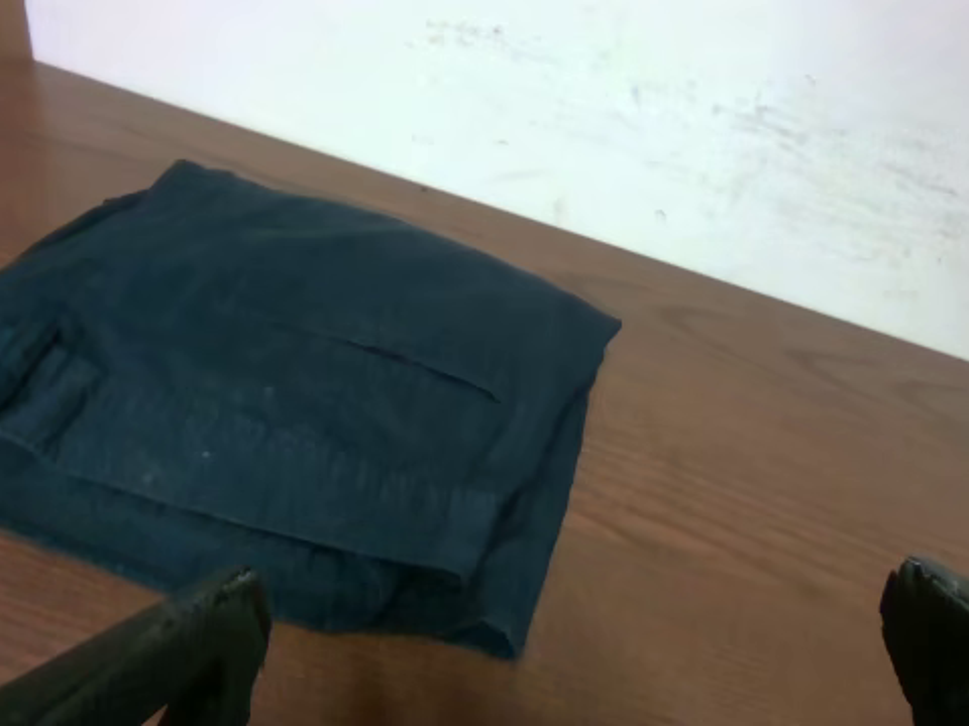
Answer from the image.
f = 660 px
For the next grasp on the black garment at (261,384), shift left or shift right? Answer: left
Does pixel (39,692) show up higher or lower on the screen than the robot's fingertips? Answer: lower
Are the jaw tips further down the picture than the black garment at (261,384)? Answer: yes
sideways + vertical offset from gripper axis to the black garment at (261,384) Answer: 131 mm left, then 55 mm down
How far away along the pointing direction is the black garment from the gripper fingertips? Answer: 169 mm
